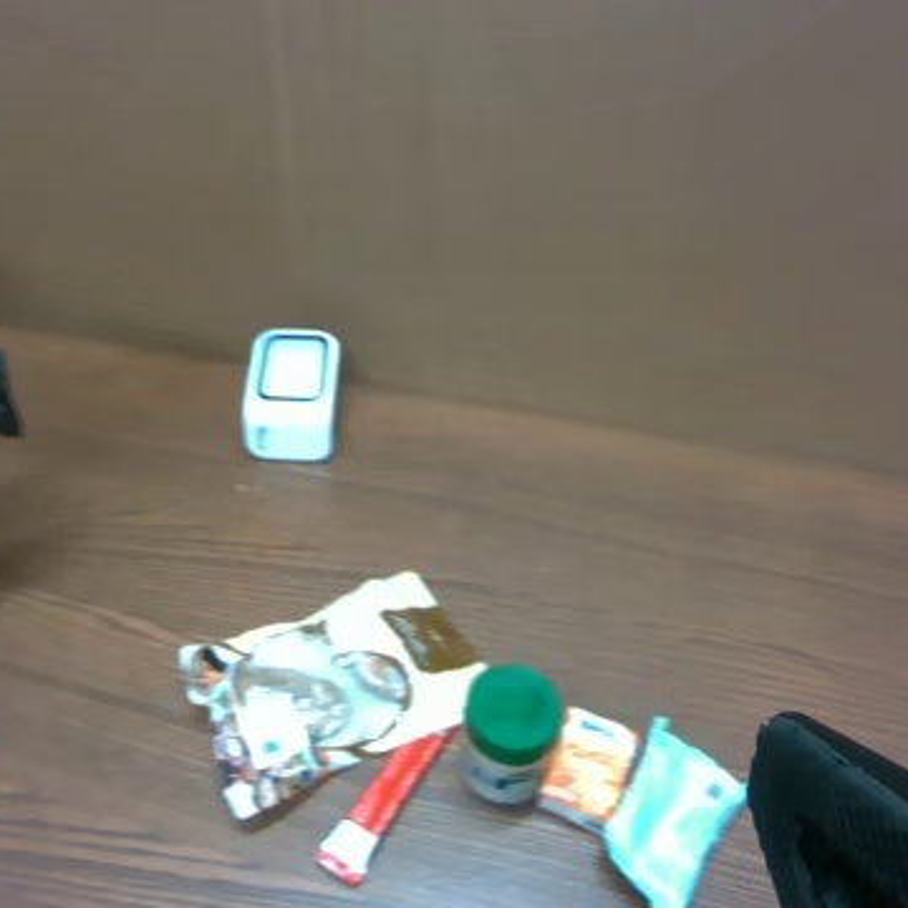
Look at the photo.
Prompt: Horizontally in the photo, is the path from the brown label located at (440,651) to the white barcode scanner to the right or to the left?
[A] left
[B] right
Response: A

Prompt: Is the white barcode scanner thinner than 0.039 m across?
[A] Yes
[B] No
Response: B

Prompt: In the picture, does the path from the white barcode scanner to the brown label go down or up?
[A] up
[B] down
Response: B

